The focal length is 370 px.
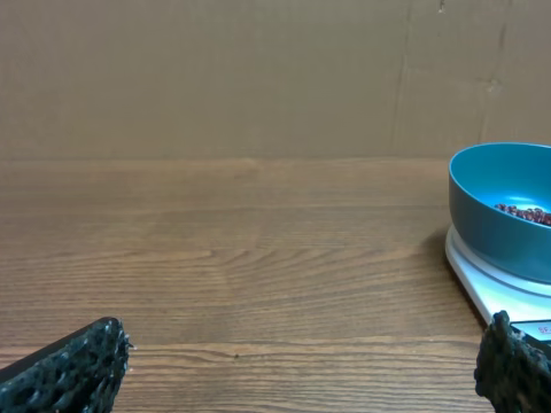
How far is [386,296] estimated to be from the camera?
32.5cm

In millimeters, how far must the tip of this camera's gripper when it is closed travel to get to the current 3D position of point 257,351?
206

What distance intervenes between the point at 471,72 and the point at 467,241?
35.5cm

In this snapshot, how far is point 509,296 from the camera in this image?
288 millimetres

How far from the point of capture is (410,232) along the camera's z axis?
1.343ft

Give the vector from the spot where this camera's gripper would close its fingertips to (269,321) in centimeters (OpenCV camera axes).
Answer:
(-1.2, 6.1, 21.4)

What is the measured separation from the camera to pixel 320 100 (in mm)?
571

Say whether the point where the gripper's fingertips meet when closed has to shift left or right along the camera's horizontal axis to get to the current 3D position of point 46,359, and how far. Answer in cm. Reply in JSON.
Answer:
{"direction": "left", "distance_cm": 5.0}

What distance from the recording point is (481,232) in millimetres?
283

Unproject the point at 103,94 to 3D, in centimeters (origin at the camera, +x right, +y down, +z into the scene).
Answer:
(-25.7, -16.8, 58.3)

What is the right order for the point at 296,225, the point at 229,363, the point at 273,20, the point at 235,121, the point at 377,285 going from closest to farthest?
the point at 229,363
the point at 377,285
the point at 296,225
the point at 273,20
the point at 235,121

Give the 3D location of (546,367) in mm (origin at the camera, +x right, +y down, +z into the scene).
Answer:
(52, 31, 66)

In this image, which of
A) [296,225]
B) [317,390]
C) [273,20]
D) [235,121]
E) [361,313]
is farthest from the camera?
[235,121]

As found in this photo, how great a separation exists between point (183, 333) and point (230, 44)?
40.7cm

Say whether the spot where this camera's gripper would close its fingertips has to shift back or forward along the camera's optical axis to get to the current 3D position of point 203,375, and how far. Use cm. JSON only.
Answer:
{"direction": "forward", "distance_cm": 17.5}

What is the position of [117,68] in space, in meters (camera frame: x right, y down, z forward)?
(-0.228, -0.202, 0.563)

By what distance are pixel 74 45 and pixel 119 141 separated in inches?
5.78

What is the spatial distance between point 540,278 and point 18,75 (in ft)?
2.294

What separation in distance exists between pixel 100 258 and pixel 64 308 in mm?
69

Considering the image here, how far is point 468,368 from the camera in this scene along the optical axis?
25.8 cm

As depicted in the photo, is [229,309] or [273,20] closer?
[229,309]

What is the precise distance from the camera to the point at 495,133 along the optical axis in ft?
1.911

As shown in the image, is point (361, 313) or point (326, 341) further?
point (361, 313)

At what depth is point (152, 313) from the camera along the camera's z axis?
325 millimetres

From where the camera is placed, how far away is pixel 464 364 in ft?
0.860

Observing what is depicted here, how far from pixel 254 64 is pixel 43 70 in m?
0.307
